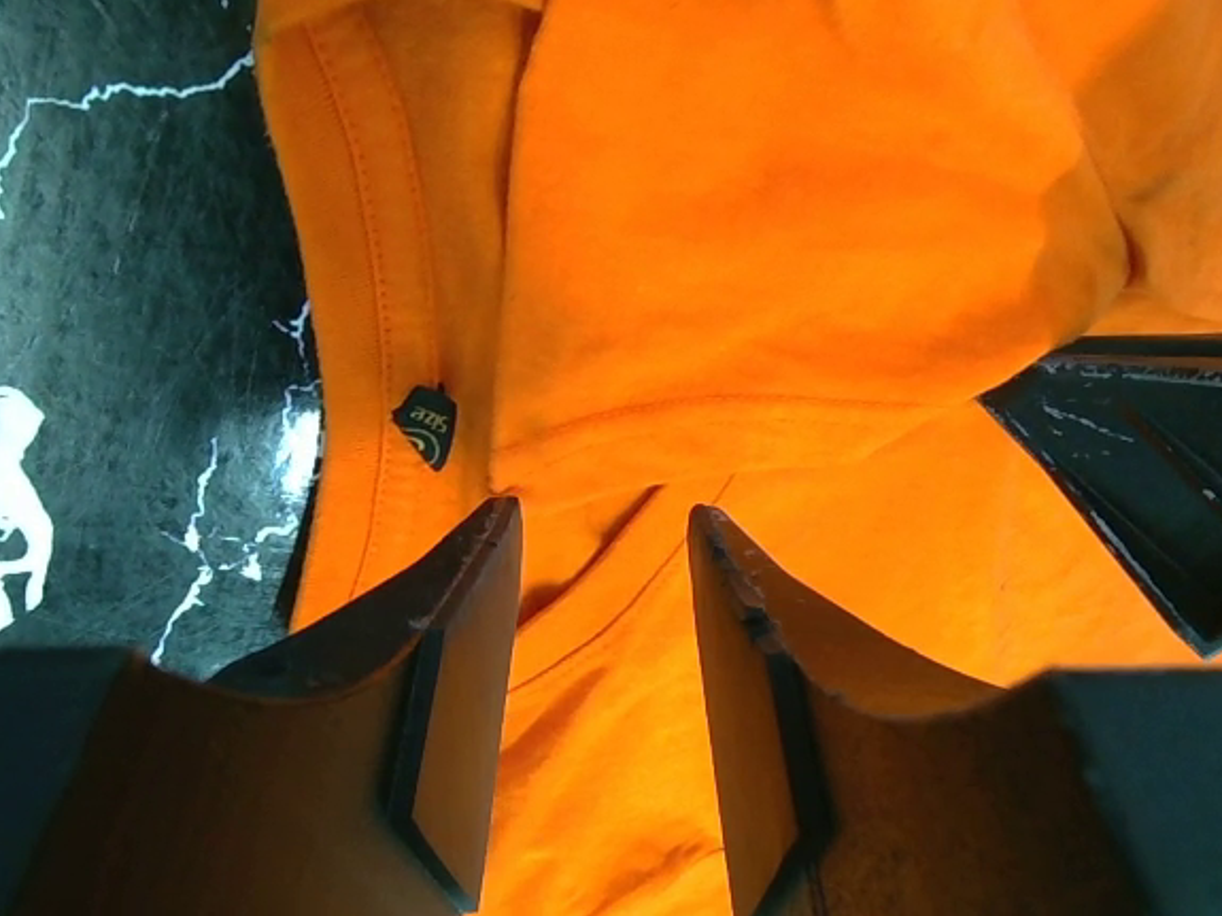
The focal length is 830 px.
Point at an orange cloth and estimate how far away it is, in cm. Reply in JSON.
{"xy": [719, 185], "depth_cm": 16.8}
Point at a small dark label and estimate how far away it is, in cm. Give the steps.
Pixel: (426, 417)
Edges: (406, 399), (451, 444)
Size in pixels = sqrt((451 - 406)^2 + (444 - 399)^2) = 64 px
Physical size ≈ 1.3 cm
Distance = focal length * physical size / size in pixels = 830 * 1.3 / 64 = 16.9 cm
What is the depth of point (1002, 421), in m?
0.21
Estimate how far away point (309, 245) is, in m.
0.14
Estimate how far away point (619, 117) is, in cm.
15.4
